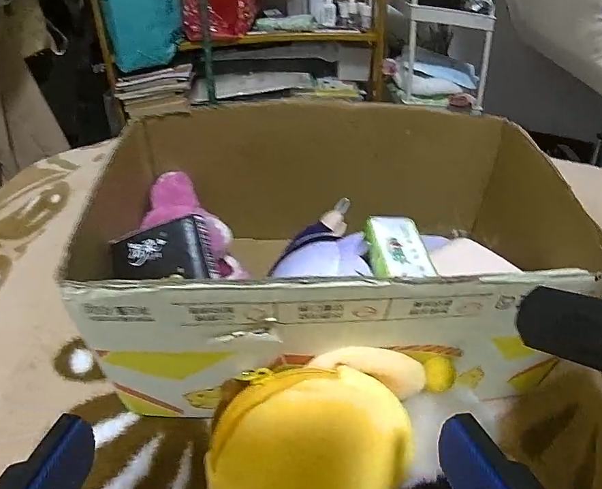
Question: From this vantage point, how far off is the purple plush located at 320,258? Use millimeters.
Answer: 189mm

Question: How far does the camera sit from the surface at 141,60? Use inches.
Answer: 35.6in

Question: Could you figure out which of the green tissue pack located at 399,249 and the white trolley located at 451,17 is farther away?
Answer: the white trolley

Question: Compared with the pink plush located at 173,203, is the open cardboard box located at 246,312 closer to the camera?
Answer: yes

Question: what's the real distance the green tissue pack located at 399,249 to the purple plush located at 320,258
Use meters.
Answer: 0.041m

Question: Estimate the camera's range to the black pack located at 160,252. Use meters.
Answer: 0.179m

